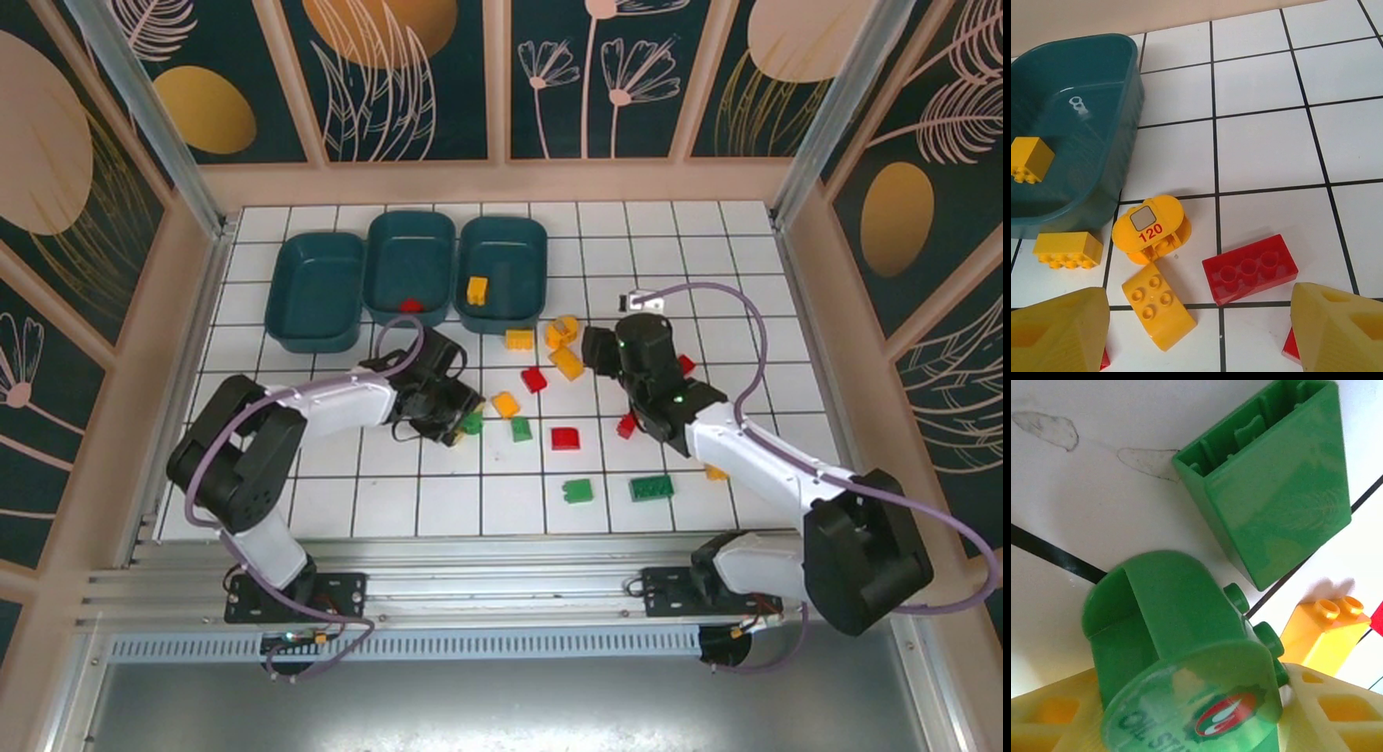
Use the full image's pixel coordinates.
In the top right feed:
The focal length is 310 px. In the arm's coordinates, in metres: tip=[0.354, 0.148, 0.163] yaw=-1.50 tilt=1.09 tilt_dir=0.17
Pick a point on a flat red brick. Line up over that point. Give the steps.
Flat red brick: pixel (1250, 267)
Where the gripper would land: (1239, 360)
Error right in the image: about 0.016 m
Error up in the image: about 0.058 m
Image right, in the arm's axes = (cos(yaw), sin(yaw)) = (cos(-1.50), sin(-1.50)) = (0.071, -0.997)
Image up, in the arm's axes = (-sin(yaw), cos(yaw)) = (0.997, 0.071)
Move = error right * image right + error up * image up = 0.016 * (0.071, -0.997) + 0.058 * (0.997, 0.071) = (0.059, -0.012) m
Target = tip + move = (0.354, 0.148) + (0.059, -0.012) = (0.413, 0.136) m
Length of the move = sqrt(0.059^2 + (-0.012)^2) = 0.060 m
Lined up already (within 0.02 m)? 0.060 >= 0.02, so no
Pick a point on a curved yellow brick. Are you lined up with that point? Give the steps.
Curved yellow brick: pixel (1157, 303)
Where the gripper would land: (1239, 360)
Error right in the image: about -0.056 m
Error up in the image: about 0.037 m
Image right, in the arm's axes = (cos(yaw), sin(yaw)) = (cos(-1.50), sin(-1.50)) = (0.071, -0.997)
Image up, in the arm's axes = (-sin(yaw), cos(yaw)) = (0.997, 0.071)
Move = error right * image right + error up * image up = -0.056 * (0.071, -0.997) + 0.037 * (0.997, 0.071) = (0.033, 0.058) m
Target = tip + move = (0.354, 0.148) + (0.033, 0.058) = (0.387, 0.206) m
Length of the move = sqrt(0.033^2 + 0.058^2) = 0.067 m
Lined up (within 0.02 m)? 0.067 >= 0.02, so no
